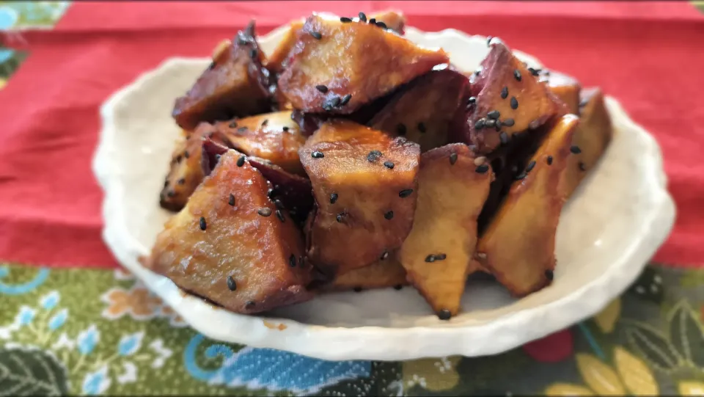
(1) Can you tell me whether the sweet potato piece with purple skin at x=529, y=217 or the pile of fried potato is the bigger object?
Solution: Between the pile of fried potato and the sweet potato piece with purple skin at x=529, y=217, the bigger item is the pile of fried potato.
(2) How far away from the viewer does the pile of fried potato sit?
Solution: The distance from the camera to the pile of fried potato is 16.2 cm.
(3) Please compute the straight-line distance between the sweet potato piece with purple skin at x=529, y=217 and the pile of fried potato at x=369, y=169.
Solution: As the crow flies, the sweet potato piece with purple skin at x=529, y=217 to the pile of fried potato at x=369, y=169 is 4.3 cm.
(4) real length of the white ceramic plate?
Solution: From one end to the other, the white ceramic plate is roughly 13.7 cm.
